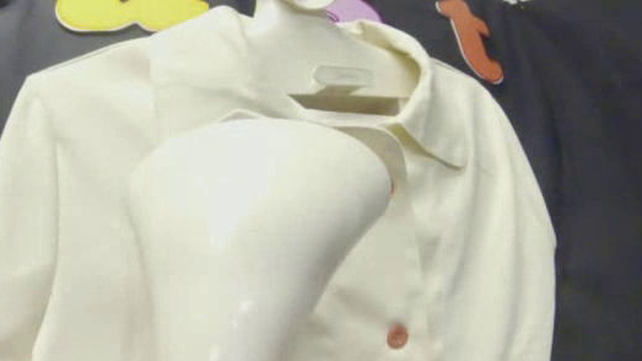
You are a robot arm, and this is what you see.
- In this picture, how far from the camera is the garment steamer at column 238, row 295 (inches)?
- 4.1 in
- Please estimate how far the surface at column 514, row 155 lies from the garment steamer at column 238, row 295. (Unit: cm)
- 32.2 cm
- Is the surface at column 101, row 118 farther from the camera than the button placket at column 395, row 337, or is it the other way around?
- The button placket at column 395, row 337
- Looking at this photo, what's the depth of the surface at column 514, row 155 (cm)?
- 34.3 cm
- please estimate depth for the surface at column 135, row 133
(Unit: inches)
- 7.3 in
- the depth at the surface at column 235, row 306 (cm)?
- 10.2 cm
